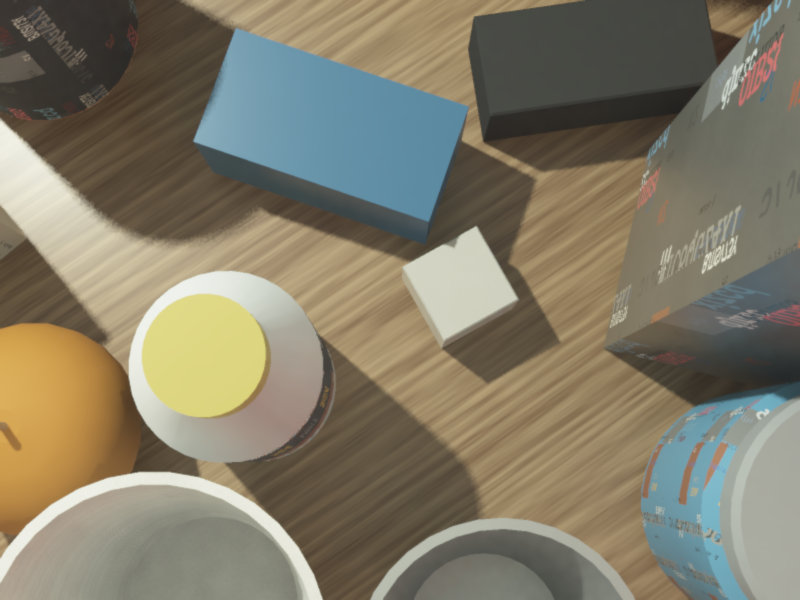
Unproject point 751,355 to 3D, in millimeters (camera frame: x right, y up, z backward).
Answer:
(101, -16, -353)

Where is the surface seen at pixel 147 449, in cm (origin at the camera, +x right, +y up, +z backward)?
(-8.5, -5.1, -41.5)

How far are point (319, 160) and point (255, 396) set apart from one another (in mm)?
104

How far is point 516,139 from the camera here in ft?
1.41

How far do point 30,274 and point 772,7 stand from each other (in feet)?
0.85

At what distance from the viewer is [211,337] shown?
297 mm

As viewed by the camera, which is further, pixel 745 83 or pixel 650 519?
pixel 650 519

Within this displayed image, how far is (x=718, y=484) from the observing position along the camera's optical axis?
1.069 feet

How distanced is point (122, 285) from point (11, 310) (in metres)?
0.04

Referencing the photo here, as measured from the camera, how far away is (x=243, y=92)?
0.39 metres

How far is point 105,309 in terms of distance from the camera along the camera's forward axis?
42.1 centimetres

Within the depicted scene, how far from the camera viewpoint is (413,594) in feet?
1.31

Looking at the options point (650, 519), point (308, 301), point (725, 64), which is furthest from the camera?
point (308, 301)

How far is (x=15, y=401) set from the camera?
1.172 ft

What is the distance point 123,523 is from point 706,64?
0.23 meters

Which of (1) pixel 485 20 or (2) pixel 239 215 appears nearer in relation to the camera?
(1) pixel 485 20

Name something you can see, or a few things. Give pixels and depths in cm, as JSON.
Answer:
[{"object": "box", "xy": [588, 64], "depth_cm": 39.7}, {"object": "block", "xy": [331, 135], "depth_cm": 38.6}]

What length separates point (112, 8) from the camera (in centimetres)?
39.3
